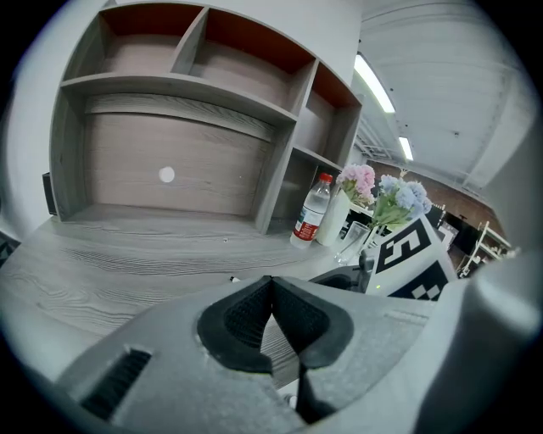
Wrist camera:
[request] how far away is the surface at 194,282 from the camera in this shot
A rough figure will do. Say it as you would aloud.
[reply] eighteen centimetres
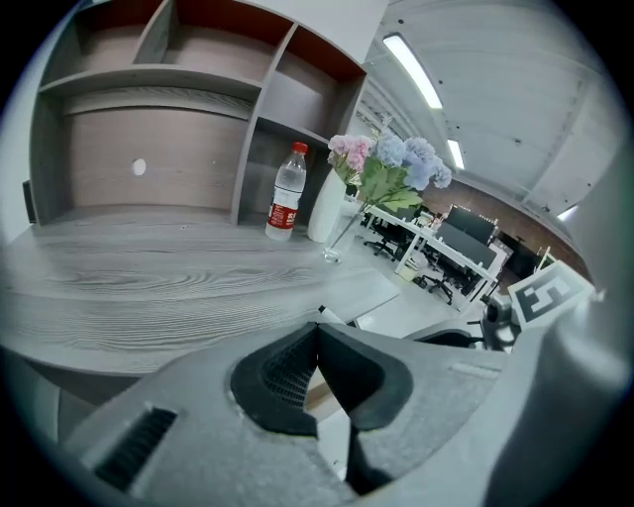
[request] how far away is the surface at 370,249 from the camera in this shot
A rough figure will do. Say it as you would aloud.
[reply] two hundred ninety-one centimetres
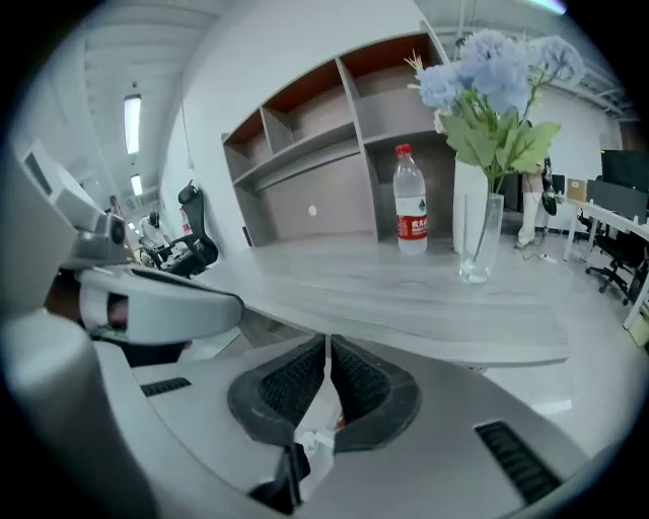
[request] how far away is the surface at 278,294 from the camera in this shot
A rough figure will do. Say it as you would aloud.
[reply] twenty-nine centimetres
